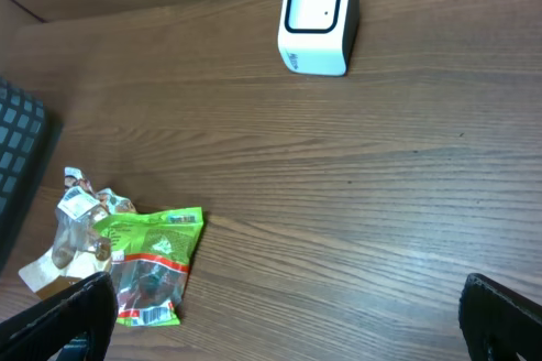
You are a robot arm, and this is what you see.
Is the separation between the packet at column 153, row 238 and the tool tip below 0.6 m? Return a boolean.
True
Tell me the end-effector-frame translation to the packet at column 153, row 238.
Left: 0.177 m, down: 0.217 m, forward: 0.313 m
